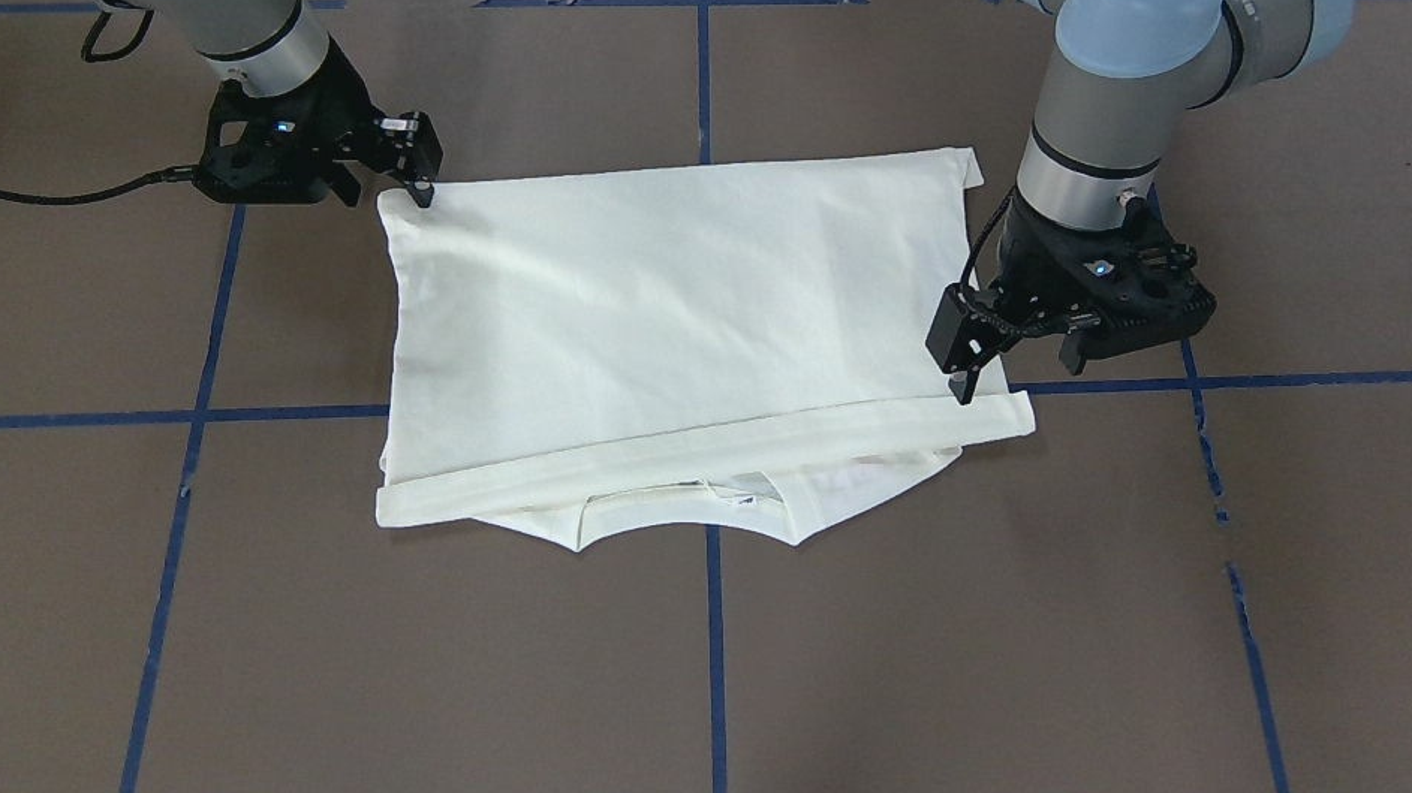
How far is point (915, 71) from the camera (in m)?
0.975
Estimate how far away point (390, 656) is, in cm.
74.7
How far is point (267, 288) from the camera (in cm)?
85.4
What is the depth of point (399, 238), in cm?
85.5
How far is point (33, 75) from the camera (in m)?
0.932
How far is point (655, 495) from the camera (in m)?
0.794
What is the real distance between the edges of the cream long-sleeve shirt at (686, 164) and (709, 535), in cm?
31.2
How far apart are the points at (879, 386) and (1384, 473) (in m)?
0.414
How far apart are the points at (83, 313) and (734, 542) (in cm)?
56.3
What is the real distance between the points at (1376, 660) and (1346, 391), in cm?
21.0
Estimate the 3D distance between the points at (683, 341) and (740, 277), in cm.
7.3
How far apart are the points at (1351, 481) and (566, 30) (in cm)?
78.2
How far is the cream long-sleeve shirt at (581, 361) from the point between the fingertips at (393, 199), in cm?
21.7
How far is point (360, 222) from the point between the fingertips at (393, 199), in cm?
4.0
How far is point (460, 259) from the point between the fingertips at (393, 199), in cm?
8.3
